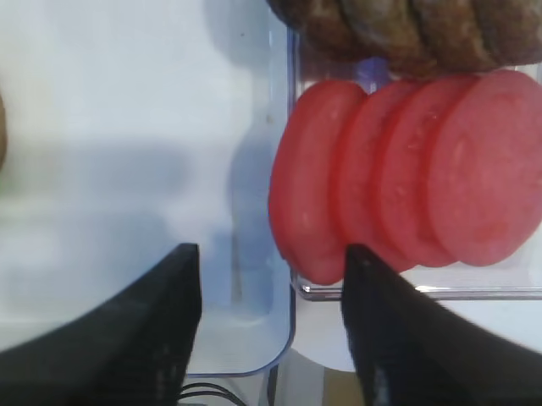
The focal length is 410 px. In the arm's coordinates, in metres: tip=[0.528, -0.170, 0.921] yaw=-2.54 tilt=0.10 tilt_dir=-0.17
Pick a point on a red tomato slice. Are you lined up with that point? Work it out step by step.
Red tomato slice: at (309, 243)
Where the gripper would land: (276, 243)
Error right in the image ≈ 0.012 m
Error up in the image ≈ -0.002 m
Image right, in the arm's axes = (cos(yaw), sin(yaw)) = (cos(-2.54), sin(-2.54)) = (-0.824, -0.566)
Image up, in the arm's axes = (-sin(yaw), cos(yaw)) = (0.566, -0.824)
Move = error right × image right + error up × image up = 0.012 × (-0.824, -0.566) + (-0.002) × (0.566, -0.824) = (-0.011, -0.005) m
Goal = tip + move = (0.528, -0.170) + (-0.011, -0.005) = (0.517, -0.175) m
Distance to move = √((-0.011)² + (-0.005)²) = 0.012 m
Lined up (within 0.02 m)? 0.012 < 0.02, so yes
